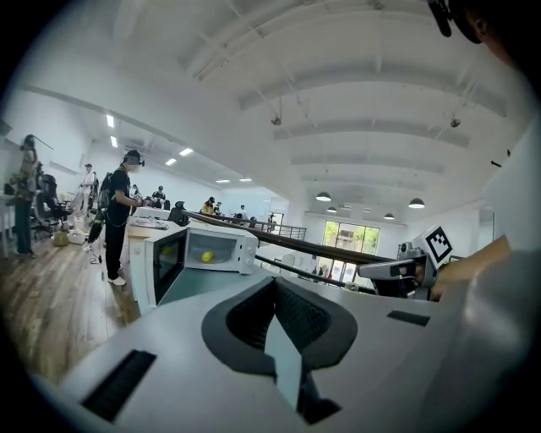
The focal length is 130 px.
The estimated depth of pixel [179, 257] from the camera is 56 cm.
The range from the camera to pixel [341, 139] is 287 cm.
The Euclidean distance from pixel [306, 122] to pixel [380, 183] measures 363 cm.
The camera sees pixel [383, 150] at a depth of 268 cm.
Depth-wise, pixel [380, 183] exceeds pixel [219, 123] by 187 cm.
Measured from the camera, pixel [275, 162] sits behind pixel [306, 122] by 124 cm.
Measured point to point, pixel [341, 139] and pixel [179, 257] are 398 cm apart.
